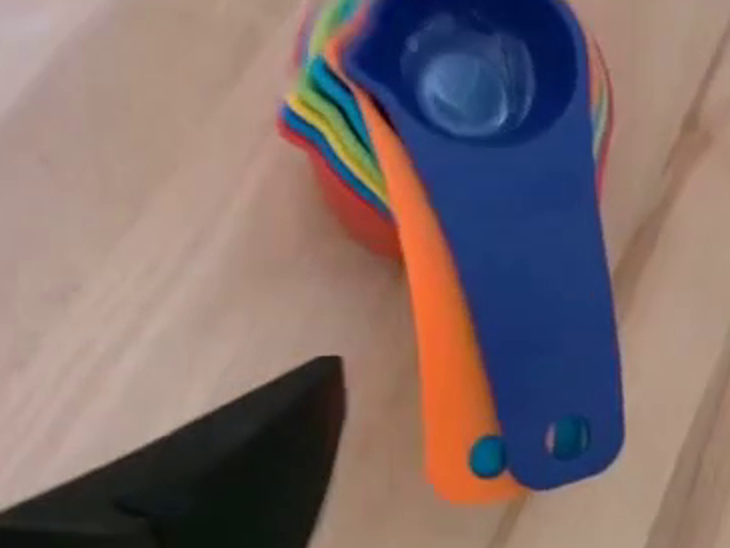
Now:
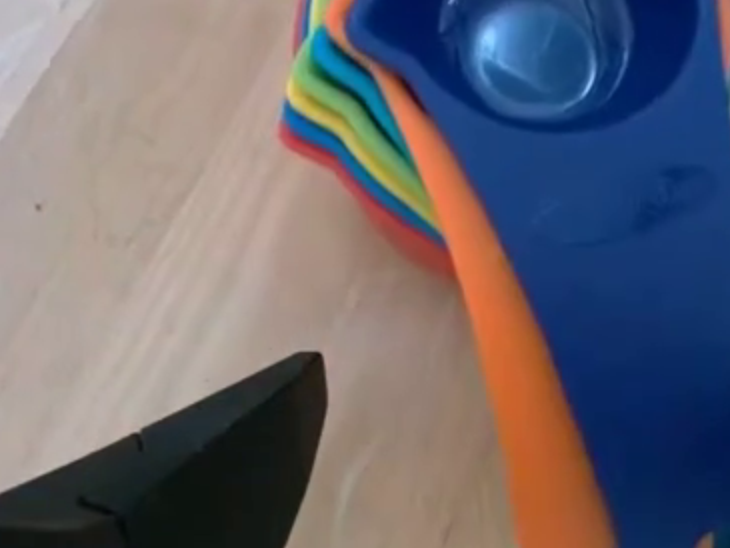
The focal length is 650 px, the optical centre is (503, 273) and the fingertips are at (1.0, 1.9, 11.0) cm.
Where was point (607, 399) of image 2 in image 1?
[498, 326]
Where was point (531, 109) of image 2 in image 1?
[461, 128]
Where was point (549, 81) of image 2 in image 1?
[474, 111]
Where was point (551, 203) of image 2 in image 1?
[471, 193]
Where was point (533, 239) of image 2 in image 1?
[458, 217]
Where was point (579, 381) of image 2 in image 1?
[484, 314]
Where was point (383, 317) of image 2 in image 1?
[327, 282]
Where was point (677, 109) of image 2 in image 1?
[557, 139]
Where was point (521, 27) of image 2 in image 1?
[458, 71]
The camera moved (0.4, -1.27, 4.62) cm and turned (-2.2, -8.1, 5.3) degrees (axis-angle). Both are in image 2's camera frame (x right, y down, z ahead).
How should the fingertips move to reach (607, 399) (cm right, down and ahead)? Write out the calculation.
Match in image 1: (498, 326)
Lens distortion: small
Without the rotation = (498, 326) rotated by (2.2, 8.1, -5.3) degrees = (594, 297)
Parallax in y = 297 − 399 = -102 px
Pixels from centre = 297 − 273 = 24 px
Depth = (focal length × move down − pixels from centre × move ahead) ÷ parallax = (650 × (-1.27) − 24 × 4.62) ÷ (-102) = (-825.5 − 110.88) ÷ (-102) = -936.38 ÷ (-102) = 9.2 cm
Right of the camera = (x − centre x) × depth ÷ focal length = (607 − 503) × 9.2 ÷ 650 = 1.5 cm
Down from the camera = (y − centre y) × depth ÷ focal length = (399 − 273) × 9.2 ÷ 650 = 1.8 cm
Offset = (right, down, depth) − fingertips = (1.5, 1.8, 9.2) − (1.0, 1.9, 11.0) = (0.5, -0.1, -1.8) cm
Is that point where the fingertips would close? yes
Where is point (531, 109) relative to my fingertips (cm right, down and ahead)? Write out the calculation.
Match in image 1: (461, 128)
Lens distortion: small
Without the rotation = (461, 128) rotated by (2.2, 8.1, -5.3) degrees = (538, 102)
Parallax in x = 538 − 531 = 7 px, too small to triangulate
Depth ≈ 10.9 cm
Right of the camera = (x − centre x) × depth ÷ focal length = (531 − 503) × 10.9 ÷ 650 = 0.5 cm
Down from the camera = (y − centre y) × depth ÷ focal length = (109 − 273) × 10.9 ÷ 650 = -2.8 cm
Offset = (right, down, depth) − fingertips = (0.5, -2.8, 10.9) − (1.0, 1.9, 11.0) = (-0.5, -4.7, -0.1) cm
Is that point where the fingertips would close? no
